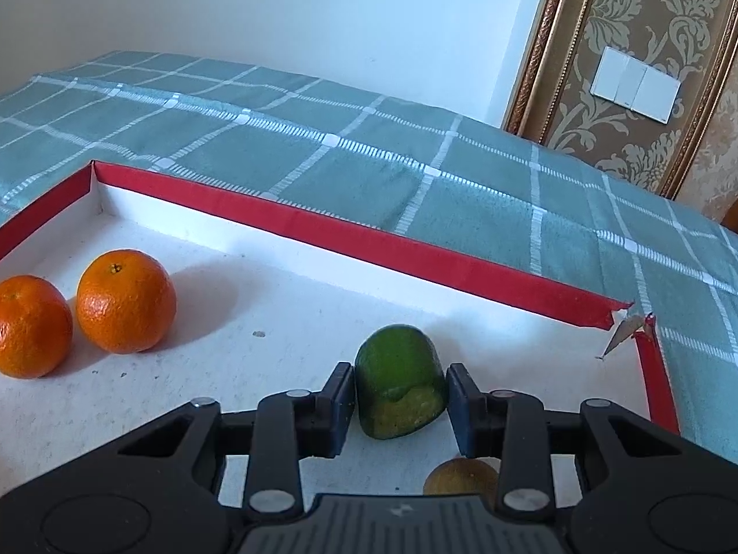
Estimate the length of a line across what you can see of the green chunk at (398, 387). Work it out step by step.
Real span ≈ 3.5 cm
Opposite edges: (384, 328), (410, 432)
Span in the image = sqrt((410 - 384)^2 + (432 - 328)^2) = 107 px
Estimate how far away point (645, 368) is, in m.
0.180
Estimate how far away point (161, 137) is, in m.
0.313
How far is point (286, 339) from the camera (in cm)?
18.3
